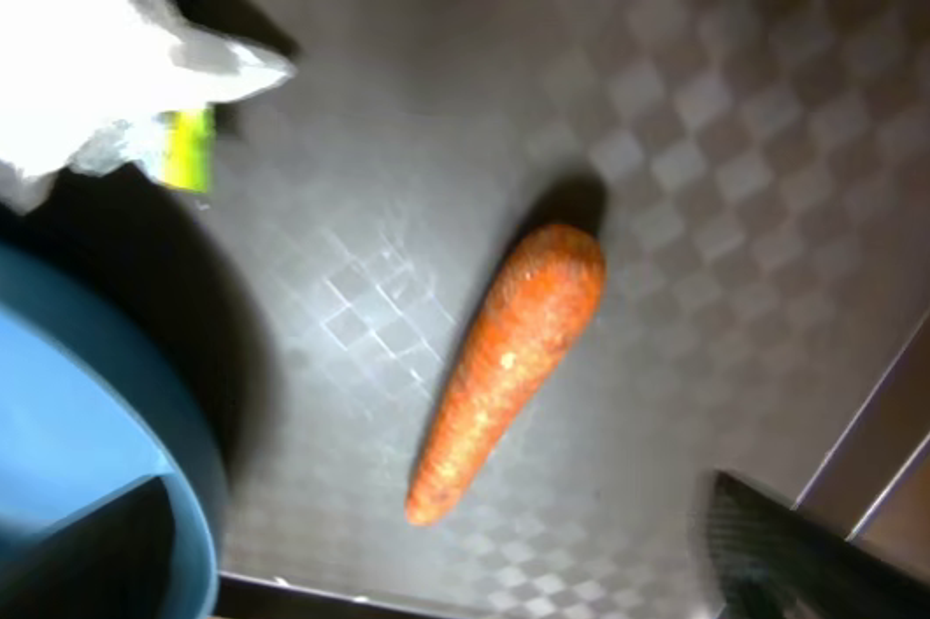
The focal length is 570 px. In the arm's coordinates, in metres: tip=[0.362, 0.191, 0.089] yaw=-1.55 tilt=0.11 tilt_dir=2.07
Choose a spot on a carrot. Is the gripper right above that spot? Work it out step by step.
Carrot: pixel (546, 290)
Where the gripper would land: (457, 281)
Error right in the picture ≈ 0.025 m
Error up in the picture ≈ 0.010 m
Picture right, in the arm's axes = (cos(yaw), sin(yaw)) = (cos(-1.55), sin(-1.55)) = (0.021, -1.000)
Picture up, in the arm's axes = (-sin(yaw), cos(yaw)) = (1.000, 0.021)
Move = error right * picture right + error up * picture up = 0.025 * (0.021, -1.000) + 0.010 * (1.000, 0.021) = (0.011, -0.025) m
Goal = tip + move = (0.362, 0.191) + (0.011, -0.025) = (0.373, 0.166) m
Distance to move = sqrt(0.011^2 + (-0.025)^2) = 0.027 m
Lined up (within 0.02 m)? 0.027 >= 0.02, so no
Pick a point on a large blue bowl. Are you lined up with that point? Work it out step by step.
Large blue bowl: pixel (35, 411)
Where the gripper would land: (457, 281)
Error right in the picture ≈ -0.169 m
Error up in the picture ≈ -0.066 m
Picture right, in the arm's axes = (cos(yaw), sin(yaw)) = (cos(-1.55), sin(-1.55)) = (0.021, -1.000)
Picture up, in the arm's axes = (-sin(yaw), cos(yaw)) = (1.000, 0.021)
Move = error right * picture right + error up * picture up = -0.169 * (0.021, -1.000) + (-0.066) * (1.000, 0.021) = (-0.070, 0.168) m
Goal = tip + move = (0.362, 0.191) + (-0.070, 0.168) = (0.292, 0.359) m
Distance to move = sqrt((-0.070)^2 + 0.168^2) = 0.182 m
Lined up (within 0.02 m)? 0.182 >= 0.02, so no
